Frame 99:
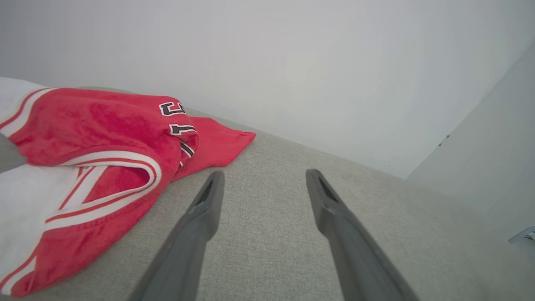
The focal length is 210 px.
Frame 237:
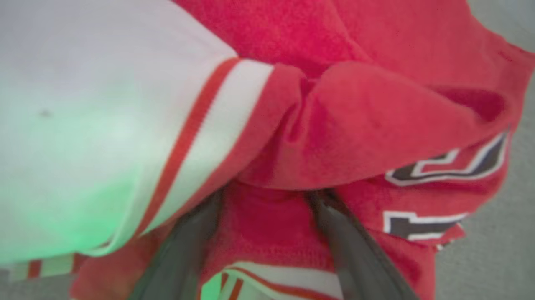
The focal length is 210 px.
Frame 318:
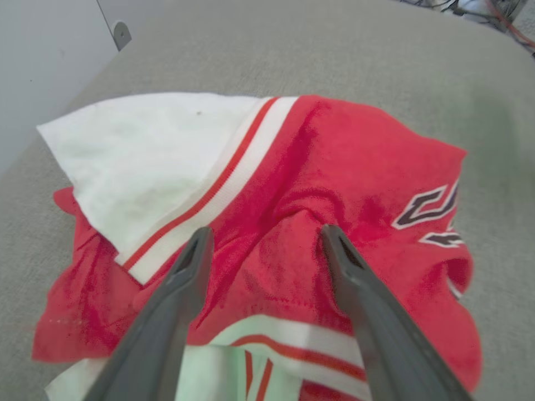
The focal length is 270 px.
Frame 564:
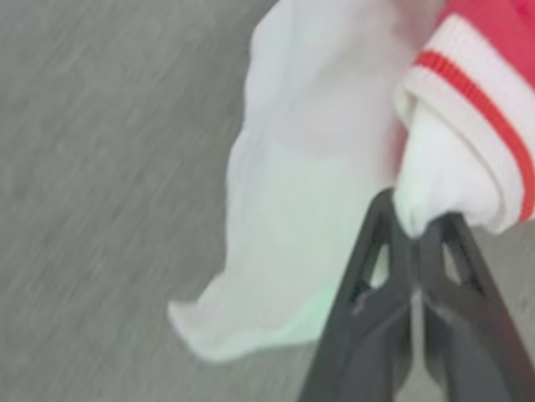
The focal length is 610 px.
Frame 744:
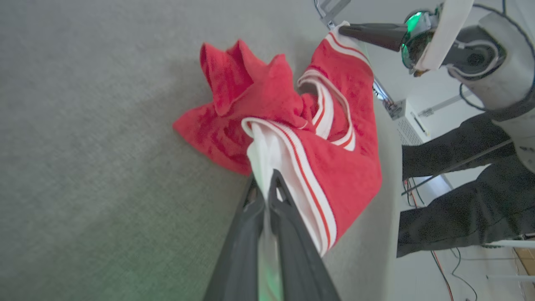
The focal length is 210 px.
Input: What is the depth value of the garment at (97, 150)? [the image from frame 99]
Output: 0.205 m.
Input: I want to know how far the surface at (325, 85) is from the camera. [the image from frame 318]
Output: 0.292 m.
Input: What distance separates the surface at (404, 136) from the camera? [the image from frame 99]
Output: 0.682 m.
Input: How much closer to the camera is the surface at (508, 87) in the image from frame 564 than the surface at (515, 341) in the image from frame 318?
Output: 0.067 m.
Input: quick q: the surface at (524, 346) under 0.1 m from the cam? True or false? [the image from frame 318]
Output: False.
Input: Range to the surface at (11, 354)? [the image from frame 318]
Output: 0.160 m.
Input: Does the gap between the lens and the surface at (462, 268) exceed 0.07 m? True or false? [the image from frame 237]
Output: True.
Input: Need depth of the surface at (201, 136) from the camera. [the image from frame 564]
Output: 0.218 m.
